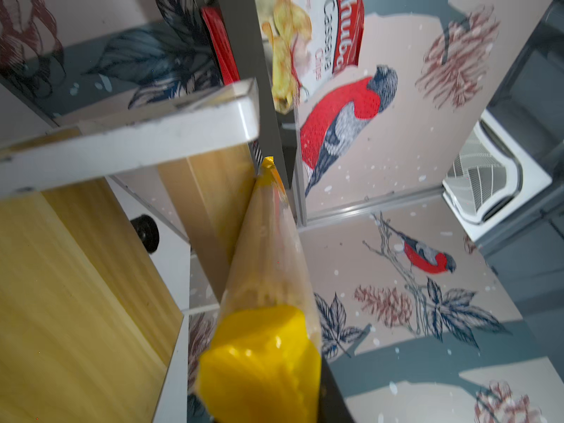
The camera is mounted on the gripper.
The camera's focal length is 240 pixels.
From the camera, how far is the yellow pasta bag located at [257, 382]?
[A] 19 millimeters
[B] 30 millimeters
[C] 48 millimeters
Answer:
C
